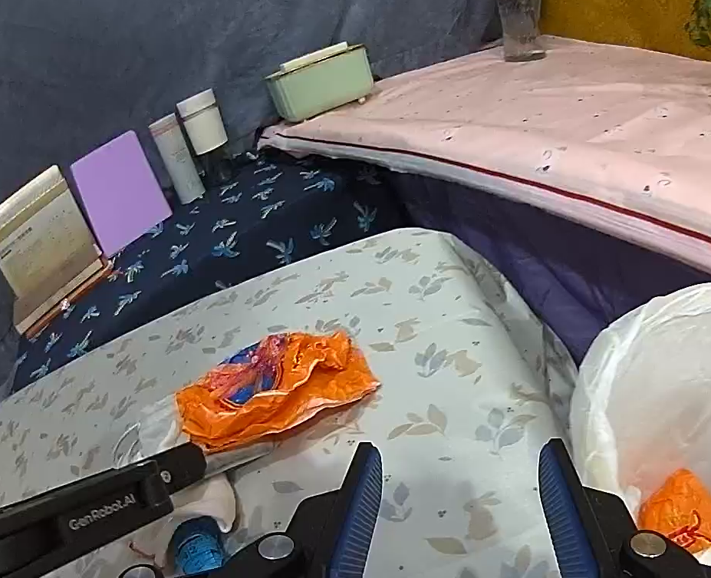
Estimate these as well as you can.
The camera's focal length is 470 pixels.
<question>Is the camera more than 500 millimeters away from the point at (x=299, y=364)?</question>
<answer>no</answer>
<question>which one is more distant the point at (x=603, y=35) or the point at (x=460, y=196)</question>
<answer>point at (x=603, y=35)</answer>
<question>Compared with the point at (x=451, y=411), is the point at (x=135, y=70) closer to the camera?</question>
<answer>no</answer>
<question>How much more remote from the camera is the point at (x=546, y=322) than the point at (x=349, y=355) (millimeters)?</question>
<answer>391</answer>
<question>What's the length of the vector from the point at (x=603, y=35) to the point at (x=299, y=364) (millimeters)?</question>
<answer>1083</answer>
